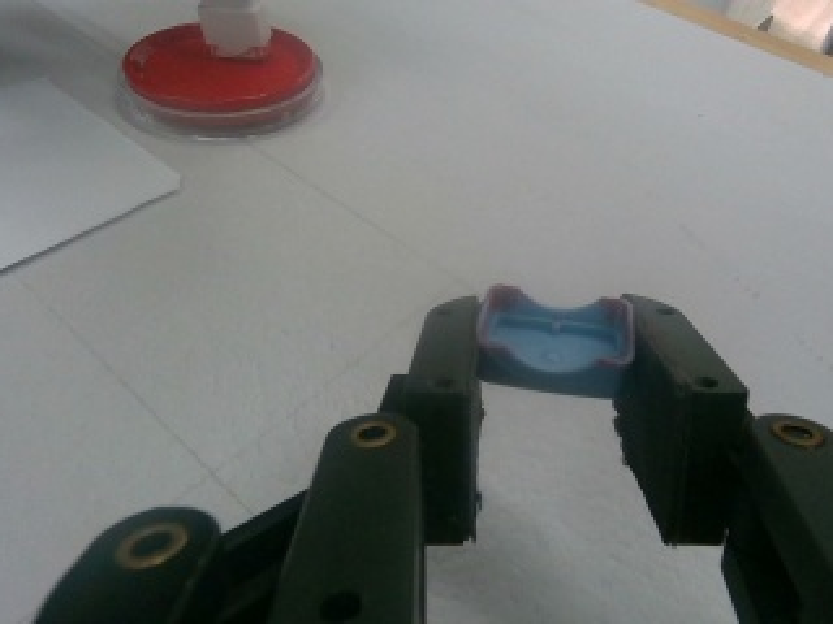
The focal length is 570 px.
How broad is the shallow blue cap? ~13 mm
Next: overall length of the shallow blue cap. ~22 mm
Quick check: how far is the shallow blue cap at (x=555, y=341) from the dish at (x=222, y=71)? ~222 mm
